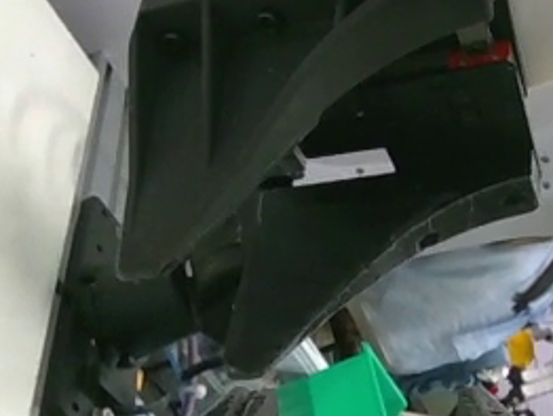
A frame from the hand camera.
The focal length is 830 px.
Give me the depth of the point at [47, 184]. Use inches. 21.7 inches
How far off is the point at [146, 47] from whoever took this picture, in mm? 243 millimeters
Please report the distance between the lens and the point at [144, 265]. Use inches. 8.6 inches
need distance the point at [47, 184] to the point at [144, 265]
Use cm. 35.2 centimeters
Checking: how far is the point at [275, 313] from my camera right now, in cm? 27.4 centimeters
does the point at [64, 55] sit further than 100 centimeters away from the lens no
